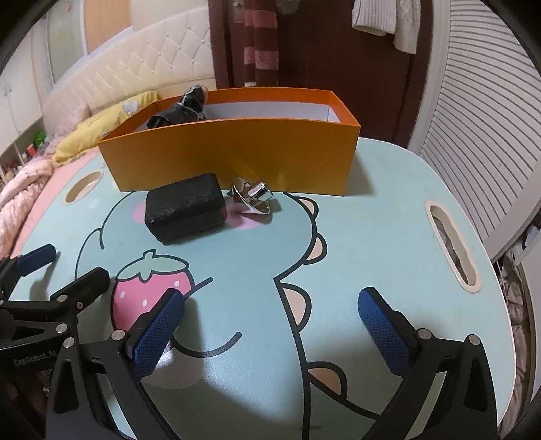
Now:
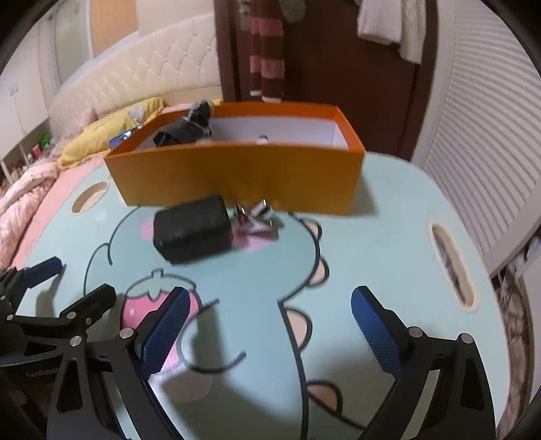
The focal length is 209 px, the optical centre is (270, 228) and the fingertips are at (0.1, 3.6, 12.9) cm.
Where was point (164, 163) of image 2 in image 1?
[157, 144]
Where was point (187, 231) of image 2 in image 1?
[179, 208]
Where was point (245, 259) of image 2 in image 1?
[239, 237]
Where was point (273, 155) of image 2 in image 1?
[266, 131]
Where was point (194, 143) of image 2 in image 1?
[188, 123]
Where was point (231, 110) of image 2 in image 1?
[224, 95]
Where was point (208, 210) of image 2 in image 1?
[201, 186]
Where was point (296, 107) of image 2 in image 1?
[289, 90]
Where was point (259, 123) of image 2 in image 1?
[253, 107]
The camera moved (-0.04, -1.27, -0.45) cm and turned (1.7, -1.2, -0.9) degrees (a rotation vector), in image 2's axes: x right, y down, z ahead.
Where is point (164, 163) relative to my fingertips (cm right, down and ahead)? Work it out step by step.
Match in image 1: (157, 144)
Lens distortion: too large to triangulate
Estimated depth ≈ 15.5 cm
Right of the camera ≈ -9.1 cm
Down from the camera ≈ -5.6 cm
Offset = (right, down, depth) - fingertips = (-9.1, -5.6, 15.5) - (0.1, 3.6, 12.9) = (-9.2, -9.2, 2.6) cm
If I closed now, would that point be between the fingertips? no
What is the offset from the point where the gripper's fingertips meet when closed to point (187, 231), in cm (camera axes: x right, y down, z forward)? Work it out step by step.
Match in image 1: (179, 208)
Lens distortion: too large to triangulate
Estimated depth ≈ 13.5 cm
Right of the camera ≈ -5.7 cm
Down from the camera ≈ 0.2 cm
Offset = (right, down, depth) - fingertips = (-5.7, 0.2, 13.5) - (0.1, 3.6, 12.9) = (-5.8, -3.4, 0.6) cm
If I closed now, would that point be between the fingertips? no
